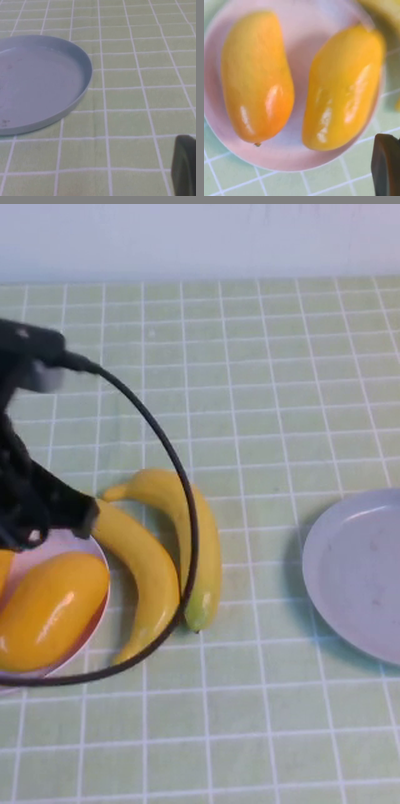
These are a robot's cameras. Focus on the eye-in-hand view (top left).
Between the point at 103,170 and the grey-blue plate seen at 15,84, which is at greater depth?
grey-blue plate seen at 15,84
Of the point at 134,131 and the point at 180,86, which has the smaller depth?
point at 134,131
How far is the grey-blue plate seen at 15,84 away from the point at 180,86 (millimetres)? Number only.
213
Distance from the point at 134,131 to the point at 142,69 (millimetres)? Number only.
115
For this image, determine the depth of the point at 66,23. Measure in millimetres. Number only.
502
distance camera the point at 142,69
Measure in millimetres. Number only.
393
